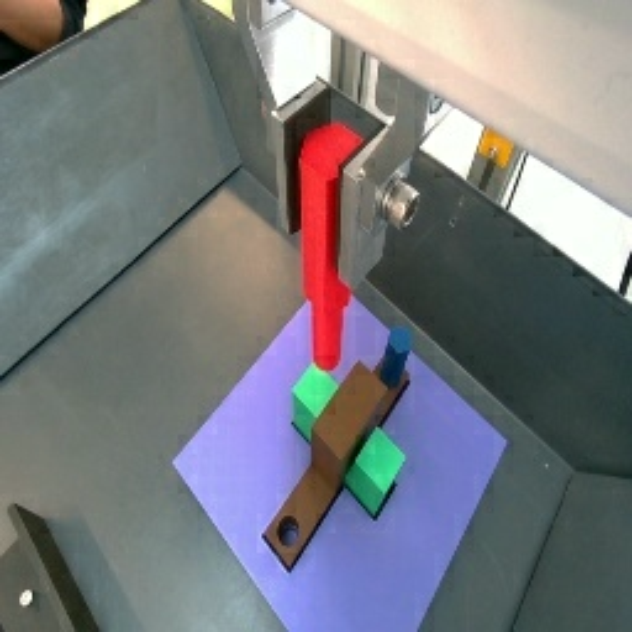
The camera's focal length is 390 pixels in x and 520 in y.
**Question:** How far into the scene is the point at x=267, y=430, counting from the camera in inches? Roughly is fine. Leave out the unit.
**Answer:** 15

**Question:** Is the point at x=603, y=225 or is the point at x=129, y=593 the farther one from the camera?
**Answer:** point at x=603, y=225

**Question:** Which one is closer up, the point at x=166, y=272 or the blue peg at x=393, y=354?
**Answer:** blue peg at x=393, y=354

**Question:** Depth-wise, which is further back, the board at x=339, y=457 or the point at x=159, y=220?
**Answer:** point at x=159, y=220

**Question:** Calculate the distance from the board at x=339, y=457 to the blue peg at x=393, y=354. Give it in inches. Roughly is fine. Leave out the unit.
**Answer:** 4

